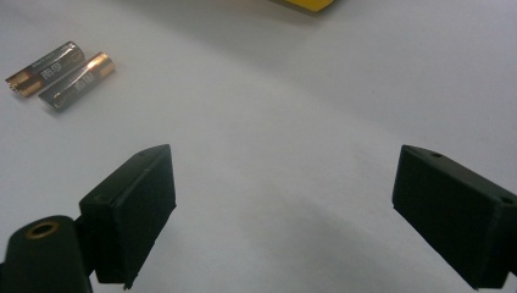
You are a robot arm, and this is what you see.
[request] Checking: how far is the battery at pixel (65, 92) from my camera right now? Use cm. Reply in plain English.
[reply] In camera coordinates, the battery at pixel (65, 92) has a depth of 16.3 cm.
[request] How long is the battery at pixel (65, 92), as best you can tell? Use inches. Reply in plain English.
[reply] The longest measurement of the battery at pixel (65, 92) is around 1.9 in.
